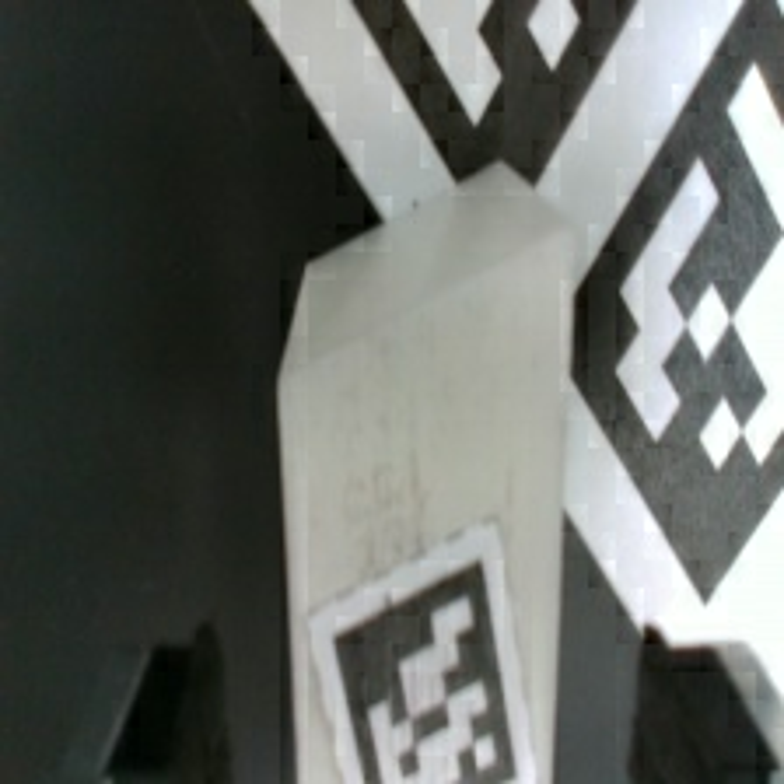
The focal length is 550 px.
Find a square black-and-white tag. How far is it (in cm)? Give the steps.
Pixel: (418, 666)
Opposite edges: (322, 682), (516, 652)
Size in the image = √((516 − 322)² + (682 − 652)²) = 196 px
True size ≈ 2.6 cm
Distance = focal length × true size / size in the image = 550 × 2.6 / 196 = 7.3 cm
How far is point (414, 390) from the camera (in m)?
0.066
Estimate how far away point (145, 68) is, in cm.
9.0
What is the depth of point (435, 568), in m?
0.070
